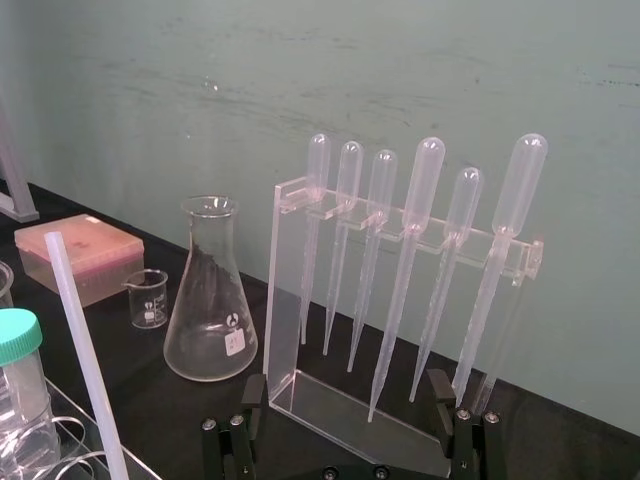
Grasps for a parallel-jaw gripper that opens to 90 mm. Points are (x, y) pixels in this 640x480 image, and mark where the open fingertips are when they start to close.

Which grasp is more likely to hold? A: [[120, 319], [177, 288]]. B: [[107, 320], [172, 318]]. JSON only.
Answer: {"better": "A", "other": "slips"}

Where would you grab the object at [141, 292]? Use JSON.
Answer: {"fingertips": [[114, 307], [179, 298]]}

